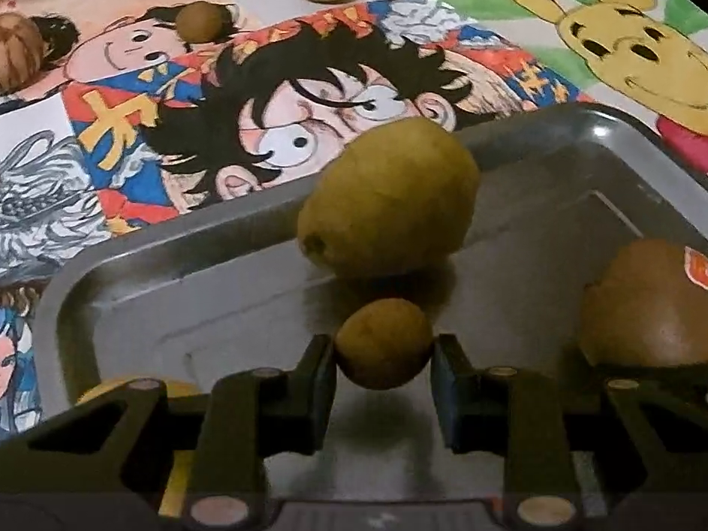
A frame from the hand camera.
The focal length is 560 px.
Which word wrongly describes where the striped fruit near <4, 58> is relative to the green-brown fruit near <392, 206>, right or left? Right
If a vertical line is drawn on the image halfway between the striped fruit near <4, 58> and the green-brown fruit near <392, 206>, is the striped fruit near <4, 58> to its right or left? Left
